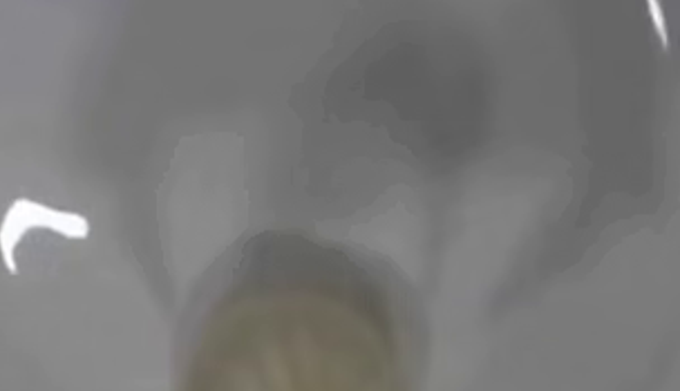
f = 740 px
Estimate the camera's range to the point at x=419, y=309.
Approximately 26.6 cm.
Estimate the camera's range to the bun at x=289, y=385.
Approximately 25.9 cm.
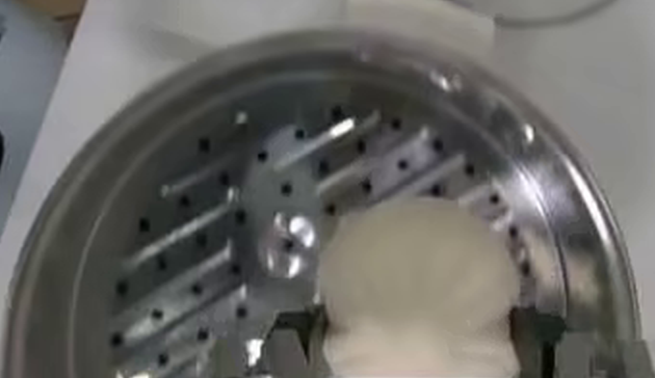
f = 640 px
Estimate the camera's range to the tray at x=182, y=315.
Approximately 35.8 cm.
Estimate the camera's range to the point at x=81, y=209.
Approximately 31.6 cm.
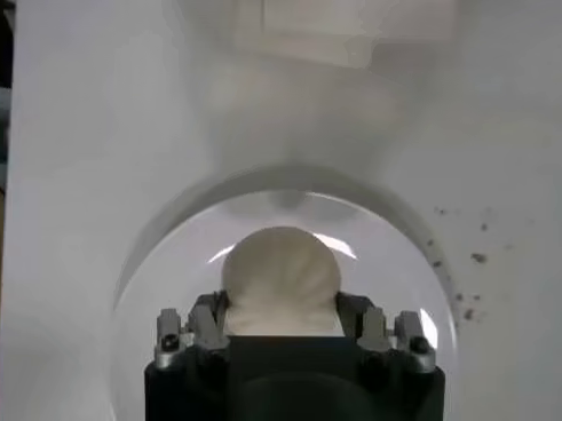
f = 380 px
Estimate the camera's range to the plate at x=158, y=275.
Approximately 32.4 cm.
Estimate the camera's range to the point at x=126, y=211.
Approximately 34.0 cm.
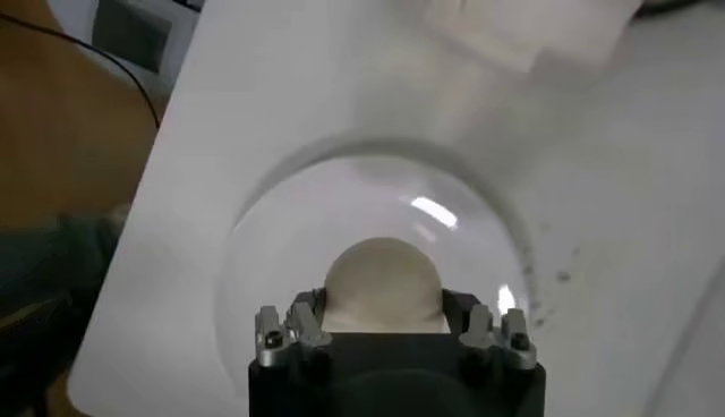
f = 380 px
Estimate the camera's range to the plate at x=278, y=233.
Approximately 37.0 cm.
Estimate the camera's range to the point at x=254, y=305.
Approximately 37.9 cm.
